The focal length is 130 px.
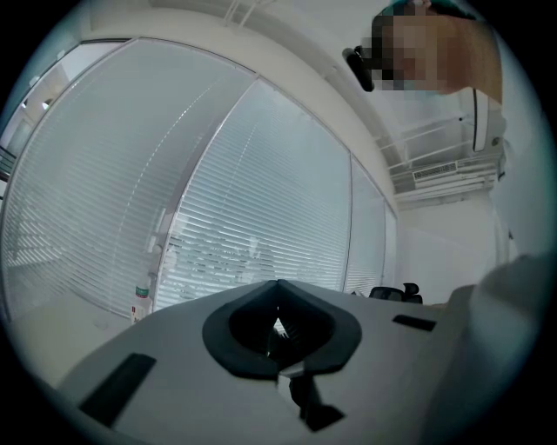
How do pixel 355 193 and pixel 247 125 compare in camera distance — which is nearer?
pixel 247 125

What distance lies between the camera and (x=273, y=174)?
0.66 meters

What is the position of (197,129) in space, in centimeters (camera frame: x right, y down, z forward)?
(-36.5, -41.1, 46.0)

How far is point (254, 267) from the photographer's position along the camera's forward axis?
55.1 centimetres

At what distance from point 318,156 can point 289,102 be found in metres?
0.51

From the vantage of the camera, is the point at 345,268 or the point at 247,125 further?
the point at 345,268

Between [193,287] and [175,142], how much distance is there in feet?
1.92

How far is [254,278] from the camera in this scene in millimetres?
542

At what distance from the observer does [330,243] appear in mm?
849

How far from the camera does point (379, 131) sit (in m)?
1.87

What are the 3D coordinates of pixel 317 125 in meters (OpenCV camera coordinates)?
(0.330, -0.831, 0.960)

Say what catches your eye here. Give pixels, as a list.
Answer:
- bottle (139, 300)

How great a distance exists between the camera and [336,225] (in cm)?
91.1

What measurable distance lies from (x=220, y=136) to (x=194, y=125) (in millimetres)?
132

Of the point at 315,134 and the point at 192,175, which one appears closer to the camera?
the point at 192,175

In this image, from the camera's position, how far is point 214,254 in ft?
1.54

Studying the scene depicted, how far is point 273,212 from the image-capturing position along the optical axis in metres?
0.64

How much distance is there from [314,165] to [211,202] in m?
0.71
